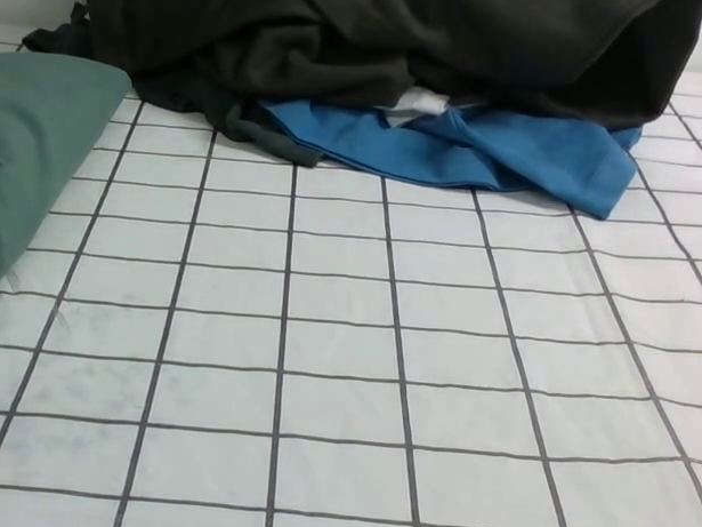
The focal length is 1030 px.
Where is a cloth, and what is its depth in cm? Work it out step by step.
Pixel: (484, 150)
Edge pixels: (277, 120), (633, 175)
Apparent span = √((633 − 277)² + (175 − 120)²) = 360 px
Actual span ≈ 19.5 cm
Depth = focal length × actual span / apparent span = 1030 × 19.5 / 360 = 55.8 cm
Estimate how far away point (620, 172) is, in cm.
55.2
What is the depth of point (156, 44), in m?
0.623
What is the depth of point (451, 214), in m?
0.530
